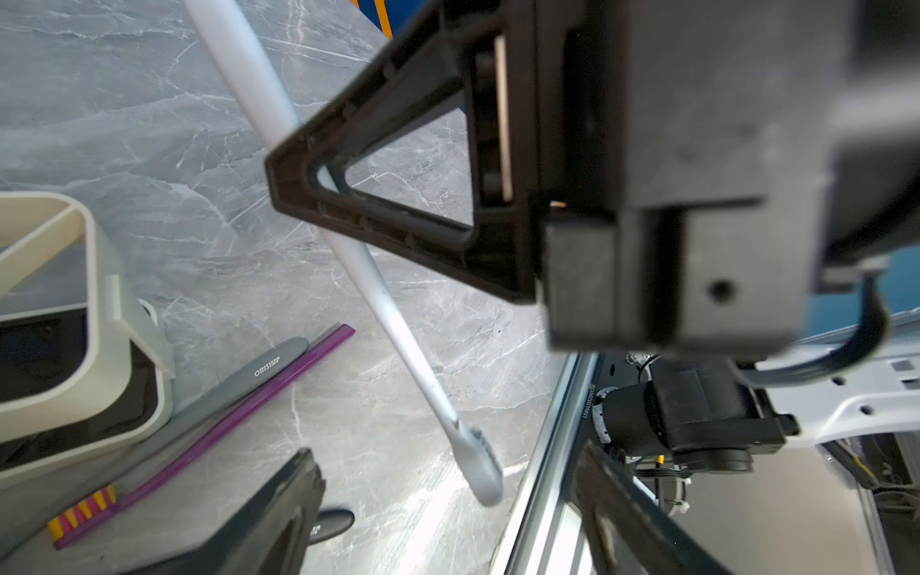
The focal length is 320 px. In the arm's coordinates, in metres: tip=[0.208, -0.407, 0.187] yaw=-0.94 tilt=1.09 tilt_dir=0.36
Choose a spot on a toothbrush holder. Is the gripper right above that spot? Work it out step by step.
Toothbrush holder: at (101, 299)
Going straight down, the gripper lands at: (337, 484)
Gap right in the image ≈ -0.120 m
Gap up in the image ≈ 0.054 m
Image right, in the arm's axes = (cos(yaw), sin(yaw)) = (cos(-0.94), sin(-0.94)) = (0.590, -0.808)
Image up, in the arm's axes = (-sin(yaw), cos(yaw)) = (0.808, 0.590)
Move = gap right * image right + gap up * image up = -0.120 * (0.590, -0.808) + 0.054 * (0.808, 0.590) = (-0.027, 0.129) m
Goal = tip + move = (0.208, -0.407) + (-0.027, 0.129) = (0.181, -0.278) m
Length of the move = sqrt((-0.027)^2 + 0.129^2) = 0.132 m
Lined up (within 0.02 m)? 0.132 >= 0.02, so no
